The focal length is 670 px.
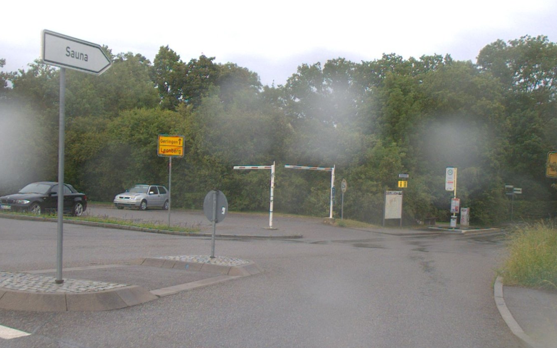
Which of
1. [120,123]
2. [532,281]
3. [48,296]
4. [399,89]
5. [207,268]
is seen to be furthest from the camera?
[399,89]

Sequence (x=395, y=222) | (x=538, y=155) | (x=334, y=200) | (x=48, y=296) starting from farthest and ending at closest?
(x=538, y=155), (x=395, y=222), (x=334, y=200), (x=48, y=296)

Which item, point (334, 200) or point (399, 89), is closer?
point (334, 200)

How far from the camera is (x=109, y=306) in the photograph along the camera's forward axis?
6.96 m

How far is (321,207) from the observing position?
39.5 metres

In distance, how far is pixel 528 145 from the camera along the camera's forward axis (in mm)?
75562

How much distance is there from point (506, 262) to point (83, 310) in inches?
340

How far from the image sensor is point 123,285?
7626 millimetres

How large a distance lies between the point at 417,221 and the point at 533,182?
3598 cm

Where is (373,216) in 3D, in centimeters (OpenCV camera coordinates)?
(554, 238, 3921)

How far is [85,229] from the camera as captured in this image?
760 inches

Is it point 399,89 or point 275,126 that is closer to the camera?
point 275,126

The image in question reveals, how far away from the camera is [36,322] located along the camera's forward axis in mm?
6314

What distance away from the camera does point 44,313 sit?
6.52 metres

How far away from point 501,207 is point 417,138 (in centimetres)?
999

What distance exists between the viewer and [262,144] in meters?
43.0

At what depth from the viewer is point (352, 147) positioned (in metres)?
41.1

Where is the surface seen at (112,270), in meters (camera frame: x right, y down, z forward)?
(-2.45, 1.35, 9.90)

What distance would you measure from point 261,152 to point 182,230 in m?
20.8

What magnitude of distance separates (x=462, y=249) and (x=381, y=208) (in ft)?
59.0

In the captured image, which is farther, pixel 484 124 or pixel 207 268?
pixel 484 124

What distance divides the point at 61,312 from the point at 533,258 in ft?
30.4

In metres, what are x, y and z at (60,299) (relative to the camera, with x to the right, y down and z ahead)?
(-2.26, 1.23, 6.93)
